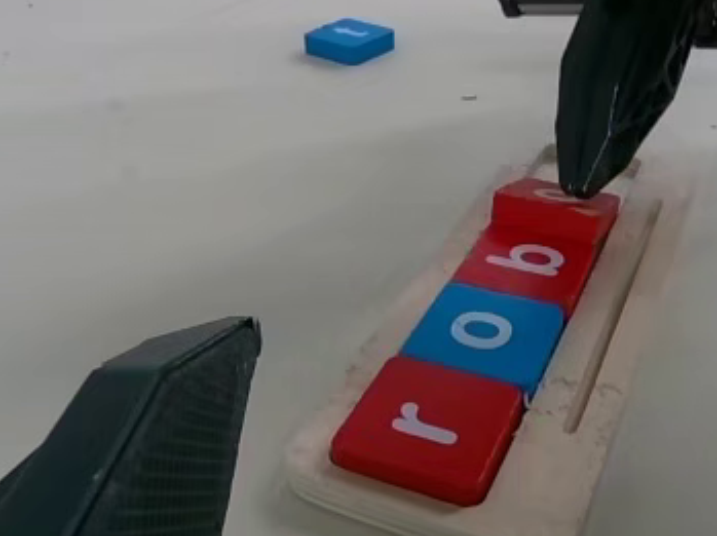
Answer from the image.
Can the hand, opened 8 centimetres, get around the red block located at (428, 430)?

yes

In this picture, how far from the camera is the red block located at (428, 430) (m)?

0.176 metres

